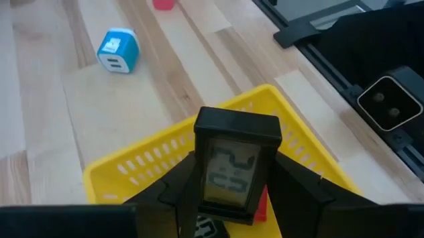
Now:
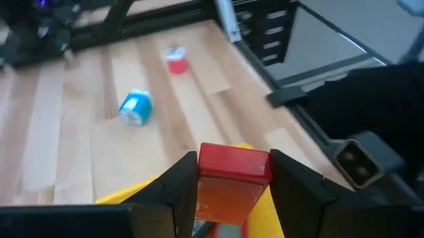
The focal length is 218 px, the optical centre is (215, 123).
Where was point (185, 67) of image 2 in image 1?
[172, 2]
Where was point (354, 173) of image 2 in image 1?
[382, 116]
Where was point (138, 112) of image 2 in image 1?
[123, 56]
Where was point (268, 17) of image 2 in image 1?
out of view
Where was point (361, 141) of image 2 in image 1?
[397, 78]
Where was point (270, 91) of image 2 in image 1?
[277, 29]
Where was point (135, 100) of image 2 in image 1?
[117, 40]
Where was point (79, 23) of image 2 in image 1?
out of view
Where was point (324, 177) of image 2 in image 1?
on the gripper
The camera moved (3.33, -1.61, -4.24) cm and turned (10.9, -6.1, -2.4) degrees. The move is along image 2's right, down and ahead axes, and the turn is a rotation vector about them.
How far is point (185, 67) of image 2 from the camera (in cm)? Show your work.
Same point in image 1: (172, 2)
Lens distortion: small
Without the rotation = (172, 2) rotated by (-10.9, 6.1, 2.4) degrees = (202, 52)
Shift in x = 202 − 185 = 17 px
Pixels from centre = 202 − 215 = -13 px
Depth = (focal length × move right − pixels from centre × move ahead) / shift = (218 × 3.33 − (-13) × (-4.24)) / 17 = (725.94 − 55.12) / 17 = 670.82 / 17 = 39.5 cm
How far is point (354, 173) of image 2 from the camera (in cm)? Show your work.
Same point in image 1: (382, 116)
Lens distortion: small
Without the rotation = (382, 116) rotated by (-10.9, 6.1, 2.4) degrees = (425, 168)
Shift in x = 425 − 354 = 71 px
Pixels from centre = 425 − 215 = 210 px
Depth = (focal length × move right − pixels from centre × move ahead) / shift = (218 × 3.33 − 210 × (-4.24)) / 71 = (725.94 − (-890.4)) / 71 = 1616.34 / 71 = 22.8 cm
